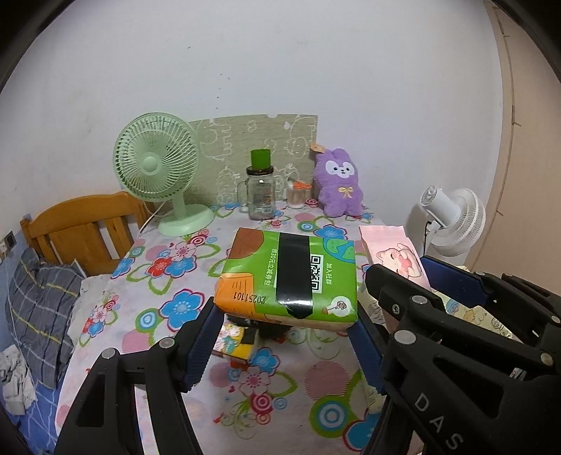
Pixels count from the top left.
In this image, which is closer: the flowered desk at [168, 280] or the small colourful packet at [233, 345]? the small colourful packet
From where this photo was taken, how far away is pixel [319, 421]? 183 mm
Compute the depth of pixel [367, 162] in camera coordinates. 673 mm
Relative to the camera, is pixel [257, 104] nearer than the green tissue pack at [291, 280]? no
